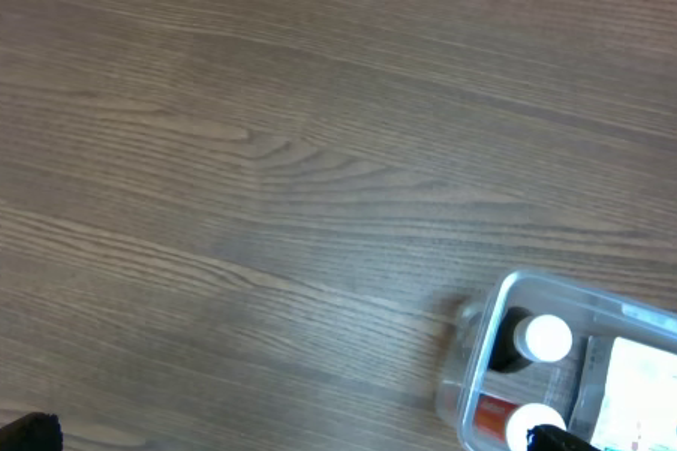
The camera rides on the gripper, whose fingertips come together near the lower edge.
* **distance, fingertips to the container at 599,313:** 36.3 centimetres
